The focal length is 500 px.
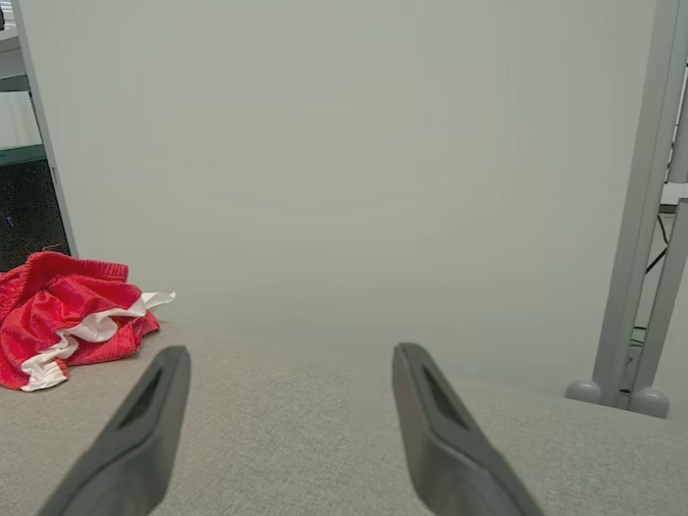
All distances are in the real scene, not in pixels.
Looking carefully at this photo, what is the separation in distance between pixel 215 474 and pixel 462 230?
48.3 centimetres

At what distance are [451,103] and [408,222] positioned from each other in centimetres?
15.7

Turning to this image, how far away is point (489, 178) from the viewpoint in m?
0.65

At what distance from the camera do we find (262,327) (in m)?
0.87

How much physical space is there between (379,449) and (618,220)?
43.4cm

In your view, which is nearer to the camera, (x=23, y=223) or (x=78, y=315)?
(x=78, y=315)

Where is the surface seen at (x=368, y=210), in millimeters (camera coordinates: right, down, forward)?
(32, -65, 732)

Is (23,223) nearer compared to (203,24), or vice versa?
(203,24)

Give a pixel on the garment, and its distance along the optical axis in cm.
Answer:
[38,329], 43.5 cm

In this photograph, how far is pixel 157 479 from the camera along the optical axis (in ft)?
0.25

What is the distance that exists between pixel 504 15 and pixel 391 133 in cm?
17.5

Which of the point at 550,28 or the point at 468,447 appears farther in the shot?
the point at 550,28

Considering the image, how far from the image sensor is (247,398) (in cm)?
38.7

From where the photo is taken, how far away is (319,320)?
820 millimetres

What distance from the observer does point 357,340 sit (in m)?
0.80

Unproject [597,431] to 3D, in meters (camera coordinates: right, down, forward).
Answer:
(0.177, 0.122, 0.361)

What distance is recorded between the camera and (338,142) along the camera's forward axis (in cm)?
72.3

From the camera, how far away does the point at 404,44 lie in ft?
2.15
